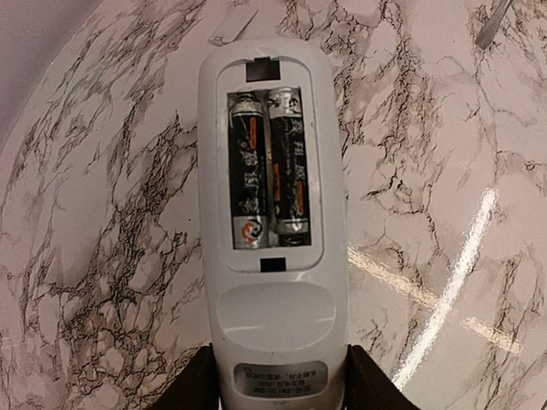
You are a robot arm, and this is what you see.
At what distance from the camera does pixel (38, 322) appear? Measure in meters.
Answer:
0.223
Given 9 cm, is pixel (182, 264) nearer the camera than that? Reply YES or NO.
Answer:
NO.
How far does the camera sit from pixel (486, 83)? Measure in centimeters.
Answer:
20.1
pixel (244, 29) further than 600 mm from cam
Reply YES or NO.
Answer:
NO.
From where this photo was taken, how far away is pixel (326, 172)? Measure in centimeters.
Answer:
8.0
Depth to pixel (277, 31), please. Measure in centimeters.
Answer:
23.8
